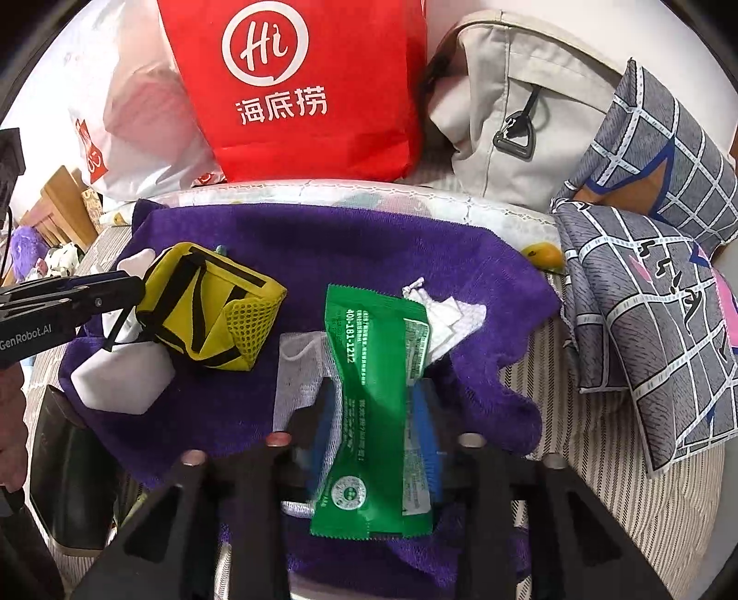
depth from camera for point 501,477 6 centimeters
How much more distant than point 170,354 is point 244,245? 4 centimeters
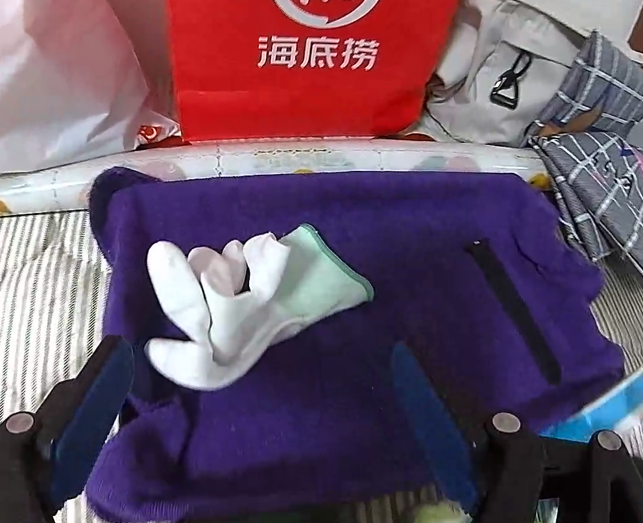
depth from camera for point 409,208 31 centimeters
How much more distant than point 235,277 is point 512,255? 10 centimeters
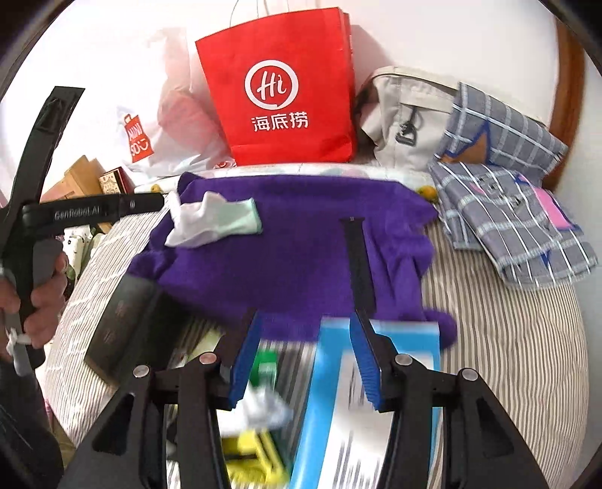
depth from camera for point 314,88 27 centimeters
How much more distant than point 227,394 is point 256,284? 18 centimeters
